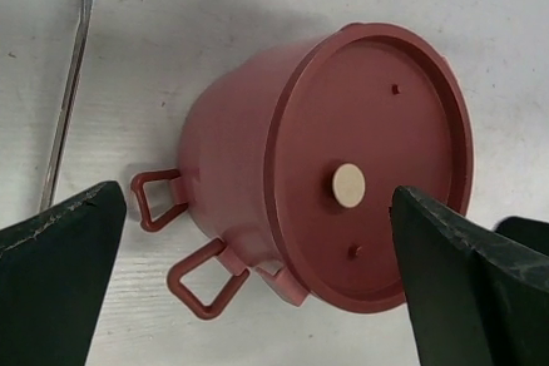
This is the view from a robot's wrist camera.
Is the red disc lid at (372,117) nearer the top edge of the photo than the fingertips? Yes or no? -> Yes.
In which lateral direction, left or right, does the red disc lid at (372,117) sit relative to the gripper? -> Right, I think.
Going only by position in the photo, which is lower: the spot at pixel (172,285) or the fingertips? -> In the photo, the spot at pixel (172,285) appears lower than the fingertips.
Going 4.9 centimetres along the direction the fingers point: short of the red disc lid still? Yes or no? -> Yes
